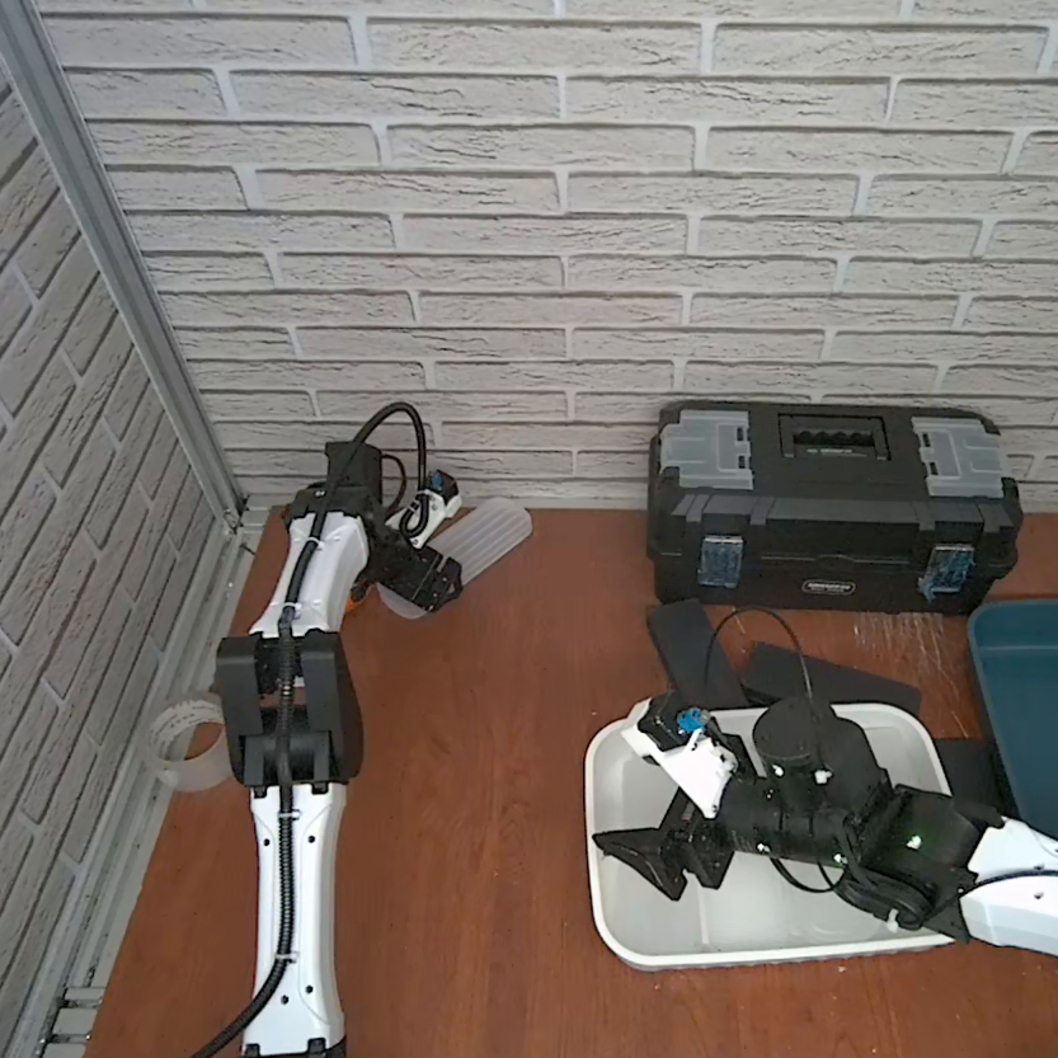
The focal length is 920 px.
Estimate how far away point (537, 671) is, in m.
1.069
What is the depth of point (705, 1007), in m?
0.837
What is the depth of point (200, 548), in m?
1.214
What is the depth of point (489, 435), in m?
1.193
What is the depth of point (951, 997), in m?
0.844
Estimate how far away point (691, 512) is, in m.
0.999
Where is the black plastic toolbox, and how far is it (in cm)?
(755, 503), 99.8 cm
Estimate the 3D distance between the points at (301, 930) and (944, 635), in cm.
77.9
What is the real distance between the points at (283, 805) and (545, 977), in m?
0.307
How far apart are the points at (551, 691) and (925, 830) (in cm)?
53.6
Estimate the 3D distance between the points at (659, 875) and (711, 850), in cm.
4.7
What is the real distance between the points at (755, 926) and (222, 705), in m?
0.511
